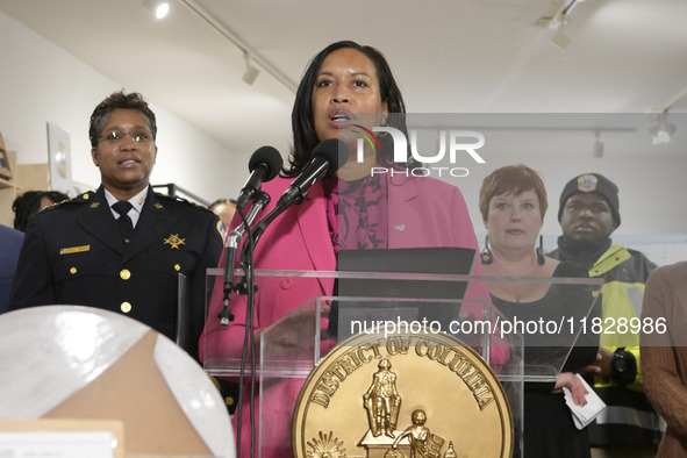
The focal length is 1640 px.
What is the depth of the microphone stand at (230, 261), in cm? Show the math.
Opposite edges: (262, 191), (220, 324)
True size across the line of sight ≈ 19.9 cm
Apparent size = √((262 − 220)² + (324 − 191)²) = 139 px
Distance = focal length × true size ÷ apparent size = 1640 × 19.9 ÷ 139 = 234.8 cm
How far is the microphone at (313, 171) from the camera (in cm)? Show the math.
Opposite edges: (277, 205), (343, 142)
True size across the line of sight ≈ 14.0 cm
Apparent size = √((343 − 277)² + (205 − 142)²) = 91 px
Distance = focal length × true size ÷ apparent size = 1640 × 14.0 ÷ 91 = 252.3 cm
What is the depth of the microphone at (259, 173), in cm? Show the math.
Opposite edges: (282, 157), (236, 208)
True size across the line of sight ≈ 10.5 cm
Apparent size = √((282 − 236)² + (208 − 157)²) = 69 px
Distance = focal length × true size ÷ apparent size = 1640 × 10.5 ÷ 69 = 249.6 cm
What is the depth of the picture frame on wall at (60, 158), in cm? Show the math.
Opposite edges: (57, 125), (61, 192)
True size across the line of sight ≈ 31.3 cm
Apparent size = √((61 − 57)² + (192 − 125)²) = 67 px
Distance = focal length × true size ÷ apparent size = 1640 × 31.3 ÷ 67 = 766.1 cm
